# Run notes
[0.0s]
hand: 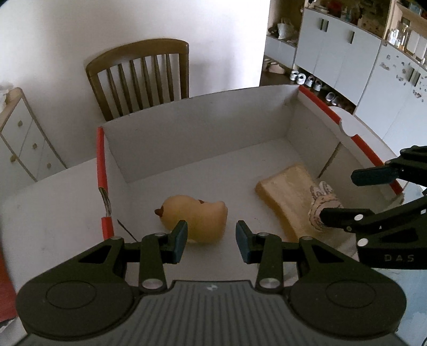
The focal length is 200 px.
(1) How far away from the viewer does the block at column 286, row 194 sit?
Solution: 233 mm.
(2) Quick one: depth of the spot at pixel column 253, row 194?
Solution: 264 mm.
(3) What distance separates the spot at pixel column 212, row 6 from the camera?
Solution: 666 mm.
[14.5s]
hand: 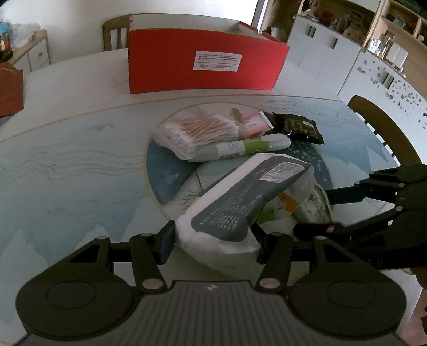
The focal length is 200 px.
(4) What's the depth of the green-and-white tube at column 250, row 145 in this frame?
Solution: 227 mm.
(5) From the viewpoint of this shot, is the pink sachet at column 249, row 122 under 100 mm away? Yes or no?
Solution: No.
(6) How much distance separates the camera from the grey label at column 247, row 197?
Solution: 113 mm.
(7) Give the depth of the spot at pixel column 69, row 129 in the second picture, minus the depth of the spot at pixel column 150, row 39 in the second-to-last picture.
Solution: -463 mm.
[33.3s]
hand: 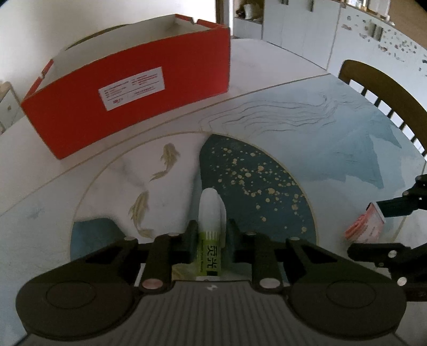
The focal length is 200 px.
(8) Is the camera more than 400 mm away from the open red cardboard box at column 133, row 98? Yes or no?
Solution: No.
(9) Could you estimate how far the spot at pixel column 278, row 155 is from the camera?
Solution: 217 mm.
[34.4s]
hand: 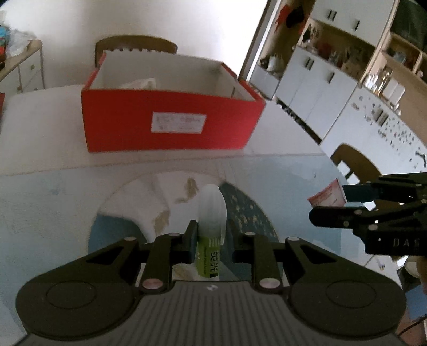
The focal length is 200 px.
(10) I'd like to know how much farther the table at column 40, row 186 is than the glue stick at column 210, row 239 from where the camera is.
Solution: 69 mm.
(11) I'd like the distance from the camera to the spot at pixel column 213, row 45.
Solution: 1040 mm.
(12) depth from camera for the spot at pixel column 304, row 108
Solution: 2094 mm.
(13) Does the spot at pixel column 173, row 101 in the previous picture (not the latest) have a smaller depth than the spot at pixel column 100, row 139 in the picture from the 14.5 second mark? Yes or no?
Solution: No.
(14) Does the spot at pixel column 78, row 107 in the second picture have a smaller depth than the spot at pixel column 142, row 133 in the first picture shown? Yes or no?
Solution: No.
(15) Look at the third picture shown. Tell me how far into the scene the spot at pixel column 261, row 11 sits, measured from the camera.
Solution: 1919 mm.
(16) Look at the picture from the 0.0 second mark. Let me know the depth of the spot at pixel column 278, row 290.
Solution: 55 mm.
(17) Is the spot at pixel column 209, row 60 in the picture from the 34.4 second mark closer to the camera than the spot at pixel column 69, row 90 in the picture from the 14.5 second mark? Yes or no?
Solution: No.
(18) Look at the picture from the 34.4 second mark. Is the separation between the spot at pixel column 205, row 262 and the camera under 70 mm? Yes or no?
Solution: No.
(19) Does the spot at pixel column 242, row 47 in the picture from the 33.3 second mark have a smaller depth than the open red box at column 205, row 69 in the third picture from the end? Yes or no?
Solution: No.
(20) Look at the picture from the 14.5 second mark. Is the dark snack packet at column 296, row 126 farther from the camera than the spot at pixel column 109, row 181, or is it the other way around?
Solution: The dark snack packet at column 296, row 126.
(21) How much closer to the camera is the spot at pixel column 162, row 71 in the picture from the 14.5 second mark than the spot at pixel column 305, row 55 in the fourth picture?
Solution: 1602 mm.
